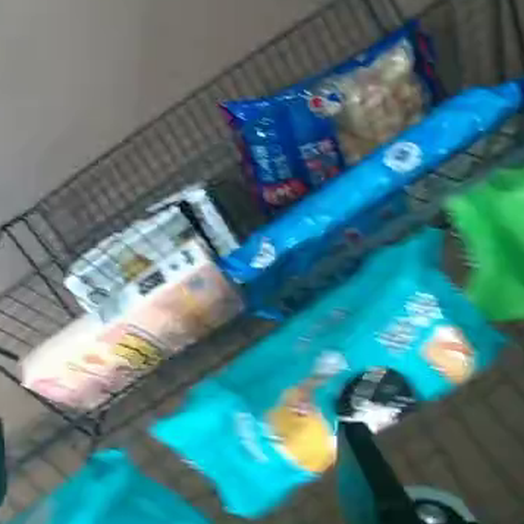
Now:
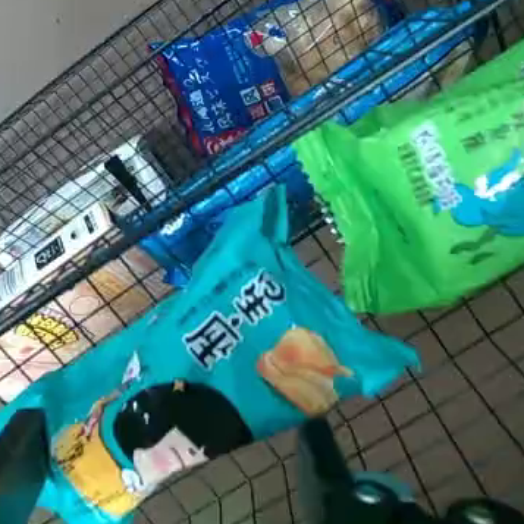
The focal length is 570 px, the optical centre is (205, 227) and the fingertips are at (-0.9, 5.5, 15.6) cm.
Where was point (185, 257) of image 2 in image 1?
[270, 287]
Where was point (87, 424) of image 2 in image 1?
[297, 407]
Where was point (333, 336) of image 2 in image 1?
[475, 332]
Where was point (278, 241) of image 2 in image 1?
[434, 268]
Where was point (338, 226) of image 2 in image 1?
[476, 256]
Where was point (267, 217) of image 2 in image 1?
[428, 252]
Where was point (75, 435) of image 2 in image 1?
[287, 416]
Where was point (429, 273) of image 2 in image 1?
out of view
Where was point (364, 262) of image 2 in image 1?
[492, 281]
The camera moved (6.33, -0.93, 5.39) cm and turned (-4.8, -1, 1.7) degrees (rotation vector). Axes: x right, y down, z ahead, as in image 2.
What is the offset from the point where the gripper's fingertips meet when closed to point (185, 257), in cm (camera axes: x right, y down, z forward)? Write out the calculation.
In image 1: (270, 287)
Lens distortion: small
Without the rotation = (270, 287) rotated by (4.8, 1, -1.7) degrees = (281, 237)
Parallax in x = 281 - 185 = 96 px
Pixels from centre = 281 - 205 = 76 px
Depth = (focal length * move right - pixels from centre * move ahead) / parallax = (570 * 6.33 - 76 * 5.39) / 96 = (3608.1 - 409.64) / 96 = 3198.46 / 96 = 33.3 cm
Right of the camera = (x - centre x) * depth / focal length = (185 - 205) * 33.3 / 570 = -1.2 cm
Down from the camera = (y - centre y) * depth / focal length = (257 - 227) * 33.3 / 570 = 1.8 cm
From the fingertips = (right, down, depth) - fingertips = (-1.2, 1.8, 33.3) - (-0.9, 5.5, 15.6) = (-0.3, -3.7, 17.7) cm
Between the fingers? no
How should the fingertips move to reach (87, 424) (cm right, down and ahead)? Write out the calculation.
In image 1: (297, 407)
Lens distortion: small
Without the rotation = (297, 407) rotated by (4.8, 1, -1.7) degrees = (310, 353)
Parallax in x = 310 - 87 = 223 px
Pixels from centre = 310 - 205 = 105 px
Depth = (focal length * move right - pixels from centre * move ahead) / parallax = (570 * 6.33 - 105 * 5.39) / 223 = (3608.1 - 565.95) / 223 = 3042.15 / 223 = 13.6 cm
Right of the camera = (x - centre x) * depth / focal length = (87 - 205) * 13.6 / 570 = -2.8 cm
Down from the camera = (y - centre y) * depth / focal length = (424 - 227) * 13.6 / 570 = 4.7 cm
From the fingertips = (right, down, depth) - fingertips = (-2.8, 4.7, 13.6) - (-0.9, 5.5, 15.6) = (-1.9, -0.8, -2.0) cm
Between the fingers? yes
